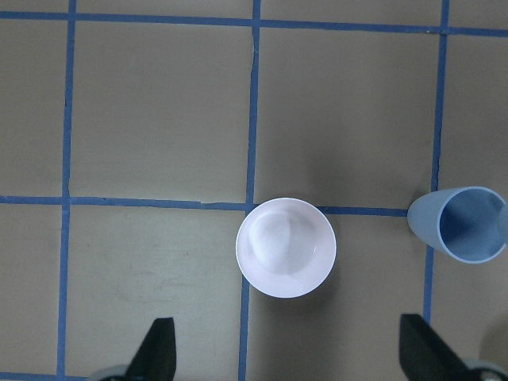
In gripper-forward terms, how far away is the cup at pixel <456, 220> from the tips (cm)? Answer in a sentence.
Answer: Along where the gripper points, the separation between its tips and the cup at pixel <456, 220> is 30 centimeters.
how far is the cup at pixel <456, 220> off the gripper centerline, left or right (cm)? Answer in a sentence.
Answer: The lateral move that lines the hand up with the cup at pixel <456, 220> is 23 centimeters right.
